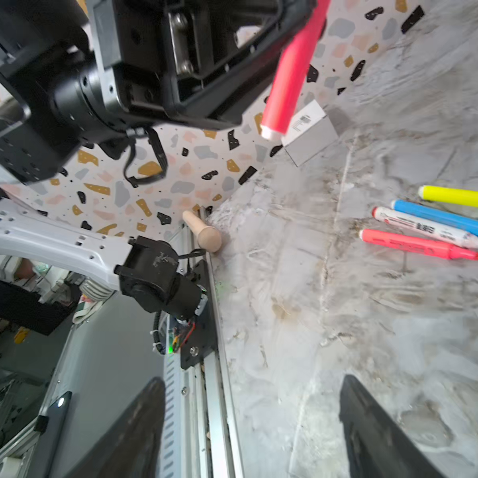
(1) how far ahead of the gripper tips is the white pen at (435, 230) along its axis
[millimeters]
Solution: 188 millimeters along the approach axis.
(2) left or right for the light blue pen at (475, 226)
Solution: From what I can see, right.
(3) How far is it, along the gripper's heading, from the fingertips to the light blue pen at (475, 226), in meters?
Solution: Estimated 0.171 meters.
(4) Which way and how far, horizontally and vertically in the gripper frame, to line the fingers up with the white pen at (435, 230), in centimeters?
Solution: The in-plane displacement from the gripper axis to the white pen at (435, 230) amounts to 18.5 centimeters right and 2.9 centimeters down.
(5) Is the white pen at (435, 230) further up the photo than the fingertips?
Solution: Yes.
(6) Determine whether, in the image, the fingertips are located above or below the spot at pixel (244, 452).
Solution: In the image, the fingertips are above the spot at pixel (244, 452).
